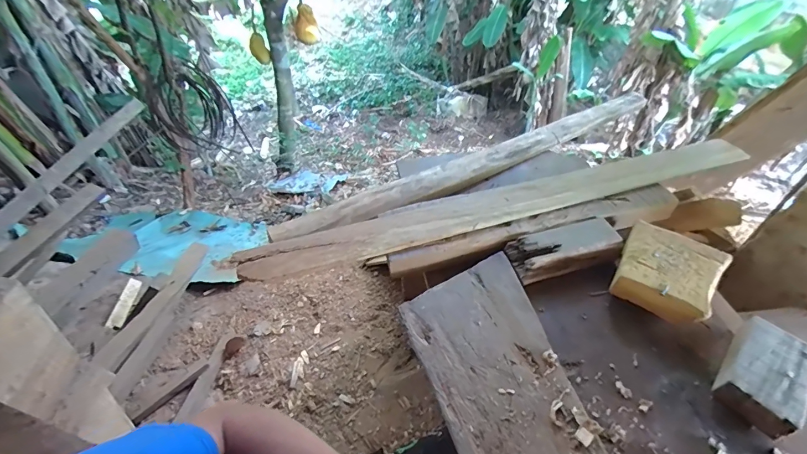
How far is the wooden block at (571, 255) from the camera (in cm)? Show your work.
Edge pixels: (511, 264), (619, 234)
Real size ≈ 15.8 cm
Size in the image = √((619 - 511)² + (264 - 234)²) = 112 px
Focal length ≈ 370 px
Depth = focal length × real size / size in the image = 370 × 15.8 / 112 = 52.2 cm
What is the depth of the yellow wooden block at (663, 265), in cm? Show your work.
Edge pixels: (621, 255), (715, 291)
Real size ≈ 13.3 cm
Size in the image = √((715 - 621)² + (291 - 255)²) = 101 px
Depth = focal length × real size / size in the image = 370 × 13.3 / 101 = 48.7 cm
